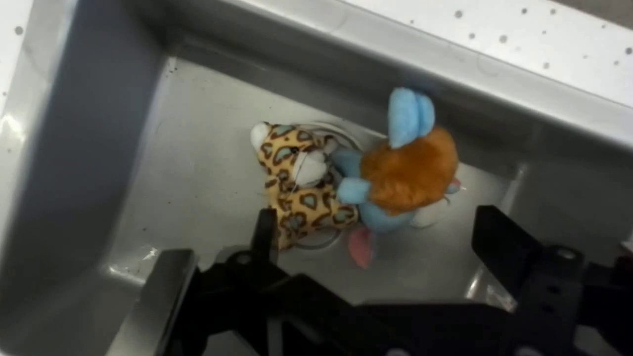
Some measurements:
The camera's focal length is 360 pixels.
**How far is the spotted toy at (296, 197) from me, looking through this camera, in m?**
0.183 meters

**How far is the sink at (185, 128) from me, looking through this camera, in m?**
0.204 meters

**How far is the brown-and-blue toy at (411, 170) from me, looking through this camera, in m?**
0.149 meters

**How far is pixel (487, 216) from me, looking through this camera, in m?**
0.139 meters

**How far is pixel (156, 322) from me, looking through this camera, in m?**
0.081 meters

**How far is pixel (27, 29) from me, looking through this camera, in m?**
0.136 meters

